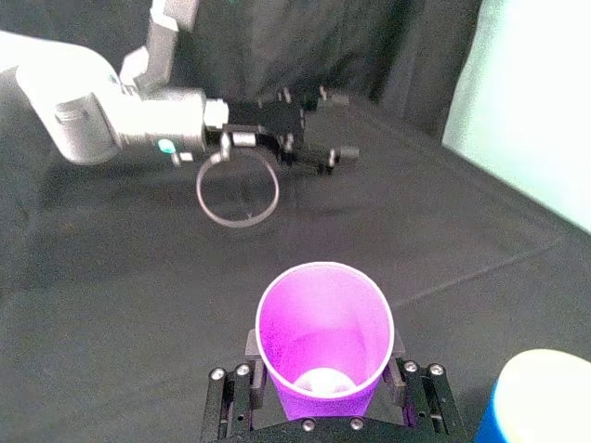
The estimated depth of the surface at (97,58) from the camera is 35cm.
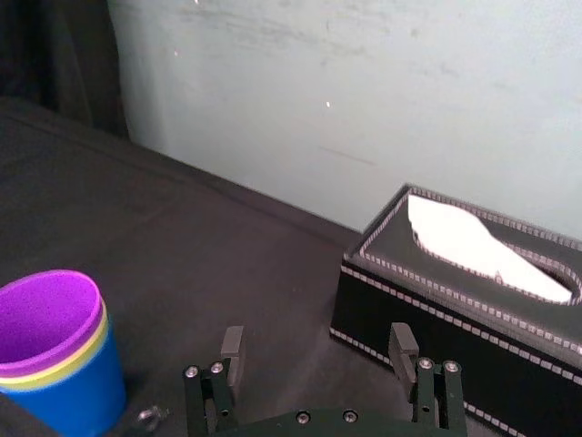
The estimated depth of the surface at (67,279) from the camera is 22cm.
